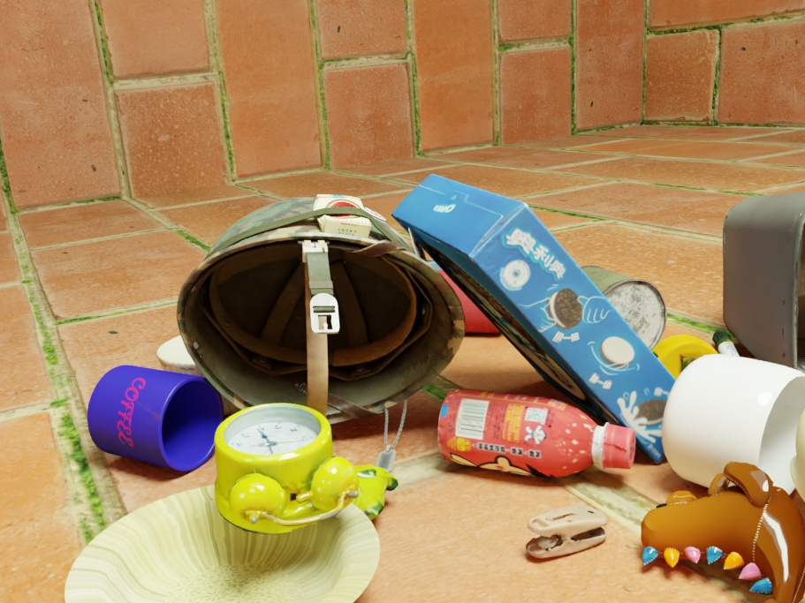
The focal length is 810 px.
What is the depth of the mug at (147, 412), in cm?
70.4
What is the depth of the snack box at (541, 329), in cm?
66.1
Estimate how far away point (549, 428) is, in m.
0.579
